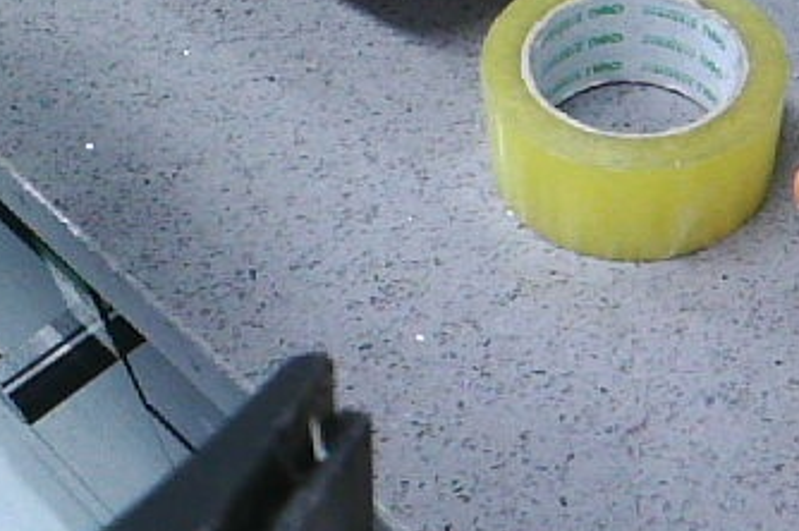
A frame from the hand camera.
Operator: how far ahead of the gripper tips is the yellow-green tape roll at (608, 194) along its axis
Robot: About 26.2 cm.
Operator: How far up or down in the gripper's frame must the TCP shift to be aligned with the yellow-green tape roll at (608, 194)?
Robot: 9.5 cm down.
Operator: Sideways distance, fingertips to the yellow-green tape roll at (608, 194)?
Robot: 0.9 cm to the right.
